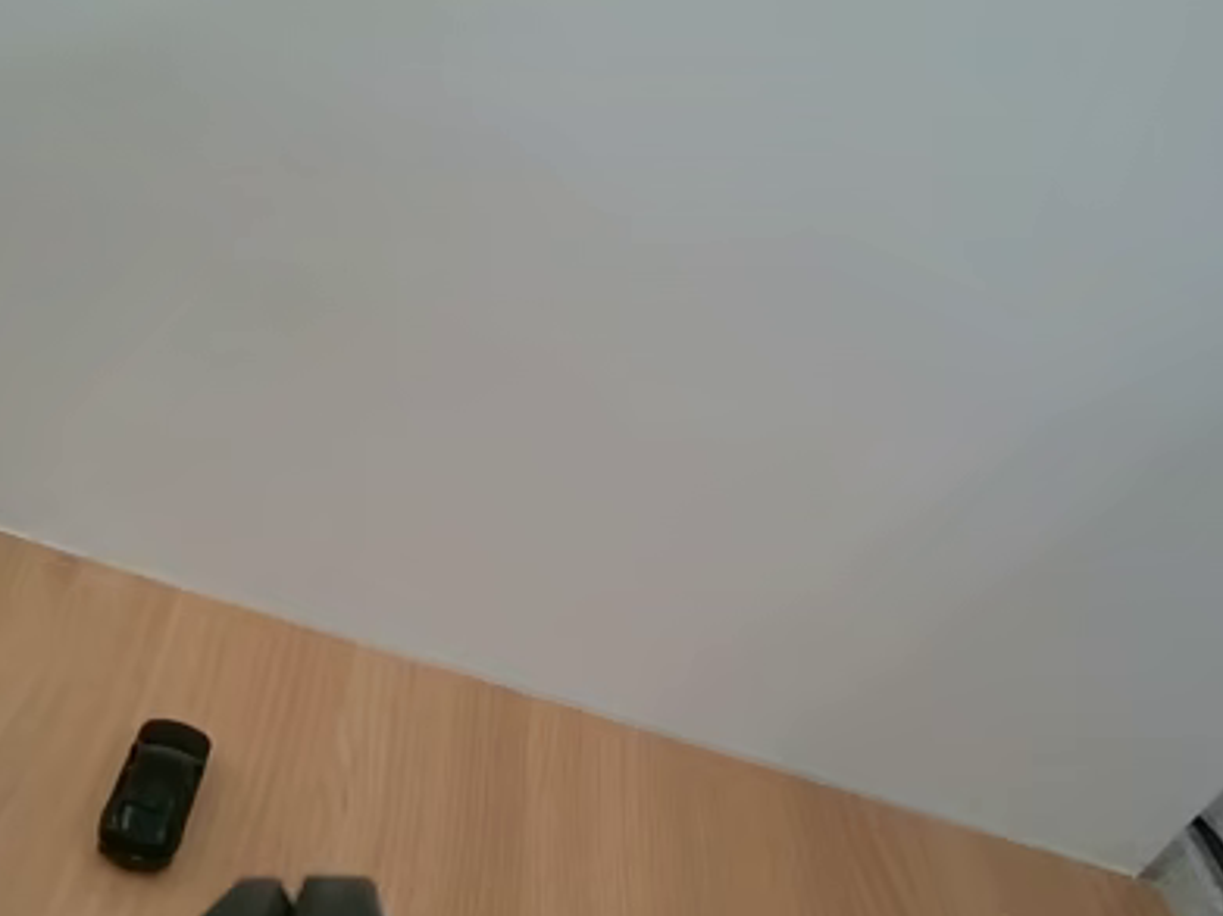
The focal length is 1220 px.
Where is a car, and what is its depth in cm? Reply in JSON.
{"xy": [154, 792], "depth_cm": 41.7}
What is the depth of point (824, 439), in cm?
46.9
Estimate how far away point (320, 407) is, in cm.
47.9
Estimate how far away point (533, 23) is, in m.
0.39
